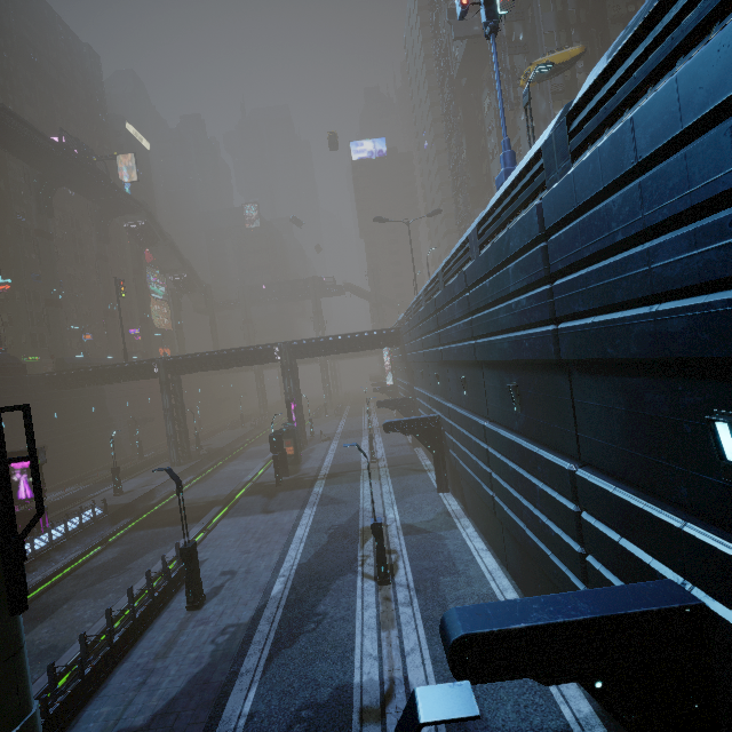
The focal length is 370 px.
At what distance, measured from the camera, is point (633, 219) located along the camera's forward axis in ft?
17.9

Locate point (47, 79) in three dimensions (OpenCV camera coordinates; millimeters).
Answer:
(-52028, -46798, 59781)

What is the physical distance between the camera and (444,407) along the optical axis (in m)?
21.3

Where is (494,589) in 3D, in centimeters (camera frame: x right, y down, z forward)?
(469, 816, 1335)

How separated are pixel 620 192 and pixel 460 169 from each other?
163ft

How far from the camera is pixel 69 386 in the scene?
40.2m

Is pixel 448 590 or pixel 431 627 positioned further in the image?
pixel 448 590

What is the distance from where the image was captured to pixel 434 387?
24906mm

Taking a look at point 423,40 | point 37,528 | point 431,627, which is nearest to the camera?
point 431,627

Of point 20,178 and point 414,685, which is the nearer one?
point 414,685

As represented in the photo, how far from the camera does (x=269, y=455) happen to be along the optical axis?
41.7 m

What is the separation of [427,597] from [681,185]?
13980 millimetres

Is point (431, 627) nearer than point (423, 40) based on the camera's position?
Yes

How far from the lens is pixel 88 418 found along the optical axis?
45812mm

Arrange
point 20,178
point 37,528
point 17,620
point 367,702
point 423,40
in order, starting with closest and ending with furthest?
point 17,620
point 367,702
point 37,528
point 20,178
point 423,40

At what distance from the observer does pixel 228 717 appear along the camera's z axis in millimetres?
9648

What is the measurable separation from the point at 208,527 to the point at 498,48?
5345 centimetres

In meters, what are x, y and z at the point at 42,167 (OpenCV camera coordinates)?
(-40.55, -24.91, 45.94)

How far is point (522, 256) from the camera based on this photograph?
934cm

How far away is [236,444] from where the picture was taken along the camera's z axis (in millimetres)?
53000

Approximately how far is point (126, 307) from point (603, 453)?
82502 millimetres

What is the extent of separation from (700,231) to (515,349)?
5972 millimetres

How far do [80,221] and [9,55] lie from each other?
75.6ft
